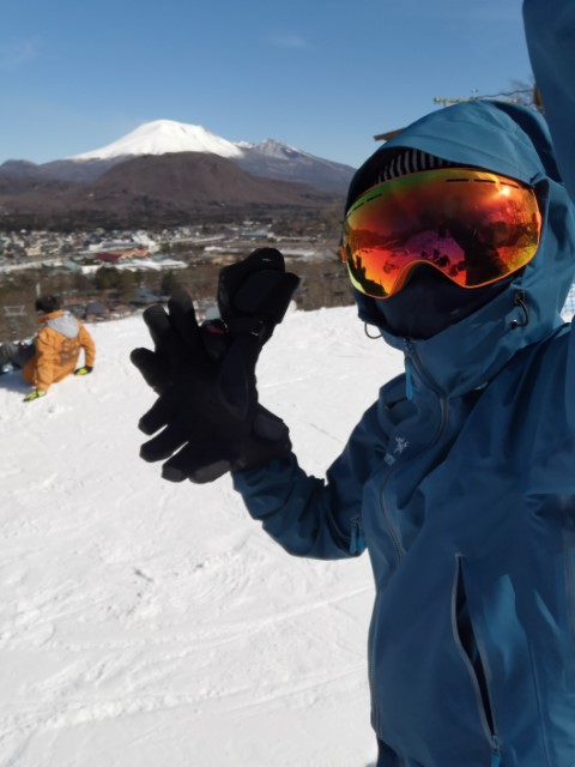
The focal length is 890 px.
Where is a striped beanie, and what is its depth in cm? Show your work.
Location: (392, 168)
Edge pixels: (350, 183), (459, 163)
Apparent size = sqrt((459 - 350)^2 + (183 - 163)^2) = 111 px
Physical size ≈ 9.9 cm
Distance = focal length * physical size / apparent size = 890 * 9.9 / 111 = 79.4 cm
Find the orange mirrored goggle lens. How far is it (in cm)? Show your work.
Location: (440, 228)
Edge pixels: (342, 245), (540, 216)
Apparent size = sqrt((540 - 342)^2 + (245 - 216)^2) = 200 px
Physical size ≈ 17.1 cm
Distance = focal length * physical size / apparent size = 890 * 17.1 / 200 = 76.1 cm
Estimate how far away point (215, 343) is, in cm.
92.7
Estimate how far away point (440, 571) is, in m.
0.748
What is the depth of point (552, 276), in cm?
74.0
